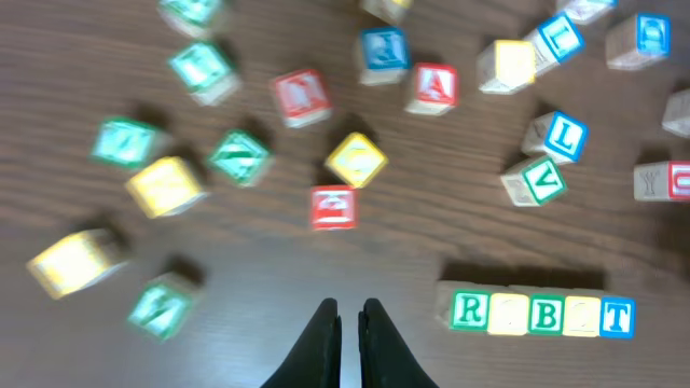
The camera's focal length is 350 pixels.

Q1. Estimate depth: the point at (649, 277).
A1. That's 30.9cm.

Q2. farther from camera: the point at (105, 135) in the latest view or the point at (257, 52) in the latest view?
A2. The point at (257, 52) in the latest view is farther.

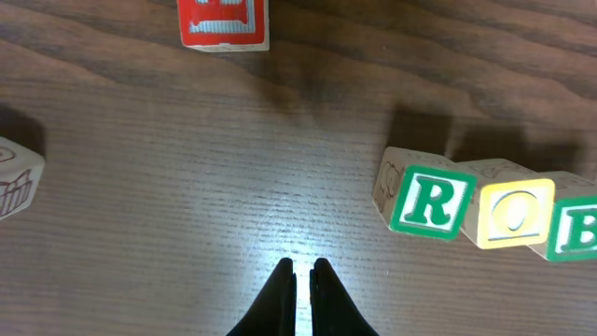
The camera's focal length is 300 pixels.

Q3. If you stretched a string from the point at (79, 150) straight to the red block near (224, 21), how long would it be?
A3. Roughly 10.0cm in a straight line.

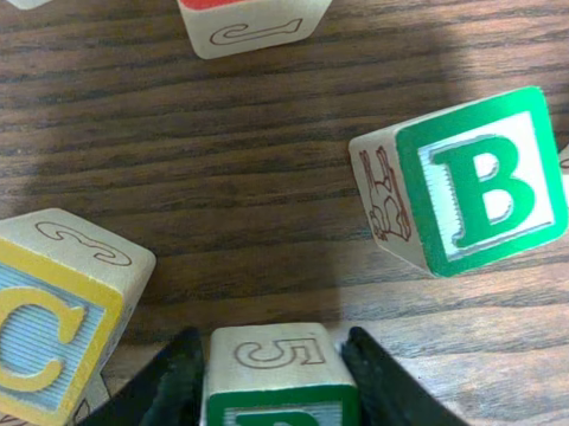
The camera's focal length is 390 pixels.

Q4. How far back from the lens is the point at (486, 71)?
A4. Somewhere near 10.2cm.

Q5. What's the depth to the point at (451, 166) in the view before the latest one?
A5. It's roughly 12.6cm from the lens.

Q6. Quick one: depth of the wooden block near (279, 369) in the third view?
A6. About 7.7cm.

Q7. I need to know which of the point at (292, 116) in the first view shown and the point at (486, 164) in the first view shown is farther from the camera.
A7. The point at (486, 164) in the first view shown.

